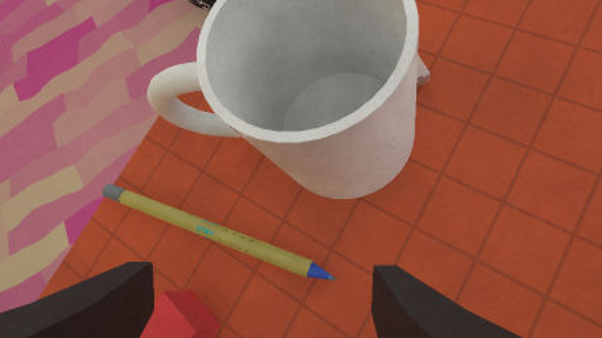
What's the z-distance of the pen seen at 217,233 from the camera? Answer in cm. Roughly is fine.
17 centimetres.
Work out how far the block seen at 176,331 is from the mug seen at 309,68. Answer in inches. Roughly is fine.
5 inches.
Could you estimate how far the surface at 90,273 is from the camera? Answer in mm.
196 millimetres.
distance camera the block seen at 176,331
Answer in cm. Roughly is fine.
15 centimetres.
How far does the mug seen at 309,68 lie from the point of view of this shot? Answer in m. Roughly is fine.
0.17 metres.
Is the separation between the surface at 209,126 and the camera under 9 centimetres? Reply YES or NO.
NO.
